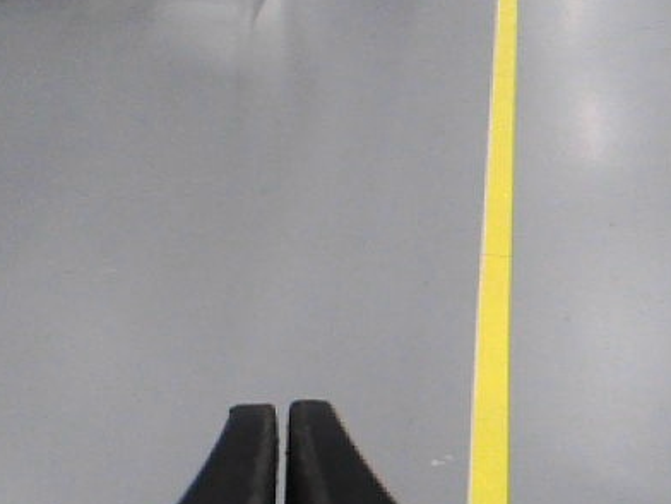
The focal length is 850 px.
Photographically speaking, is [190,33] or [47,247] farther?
[190,33]

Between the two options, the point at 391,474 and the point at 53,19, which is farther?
the point at 53,19

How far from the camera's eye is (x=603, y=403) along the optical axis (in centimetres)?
138.4

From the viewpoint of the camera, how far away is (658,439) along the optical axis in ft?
4.39

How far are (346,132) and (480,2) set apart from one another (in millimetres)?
776

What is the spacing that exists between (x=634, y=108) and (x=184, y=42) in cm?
115.3

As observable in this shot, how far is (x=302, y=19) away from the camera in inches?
93.90

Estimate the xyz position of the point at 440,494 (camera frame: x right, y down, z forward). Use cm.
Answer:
(15.2, 35.2, 124.5)

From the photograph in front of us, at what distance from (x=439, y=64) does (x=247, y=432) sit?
2175 mm

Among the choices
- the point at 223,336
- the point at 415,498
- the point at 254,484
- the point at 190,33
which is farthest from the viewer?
the point at 190,33

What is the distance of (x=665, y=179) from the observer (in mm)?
1841

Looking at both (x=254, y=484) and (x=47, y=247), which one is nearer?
(x=254, y=484)

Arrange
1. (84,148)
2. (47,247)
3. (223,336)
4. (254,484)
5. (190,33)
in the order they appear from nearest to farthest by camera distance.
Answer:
(254,484), (223,336), (47,247), (84,148), (190,33)

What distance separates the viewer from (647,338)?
1497 millimetres

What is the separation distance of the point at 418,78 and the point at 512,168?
42.3 centimetres

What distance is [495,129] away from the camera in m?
1.97

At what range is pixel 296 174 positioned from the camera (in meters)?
1.83

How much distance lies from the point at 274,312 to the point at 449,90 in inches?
34.05

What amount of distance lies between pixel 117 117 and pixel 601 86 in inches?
46.26

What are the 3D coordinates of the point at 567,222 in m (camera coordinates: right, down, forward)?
(0.459, -0.060, 1.726)

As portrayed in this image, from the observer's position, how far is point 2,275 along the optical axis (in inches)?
61.94

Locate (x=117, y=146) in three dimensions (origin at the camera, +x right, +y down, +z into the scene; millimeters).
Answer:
(-495, -240, 1898)

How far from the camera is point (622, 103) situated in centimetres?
206.6
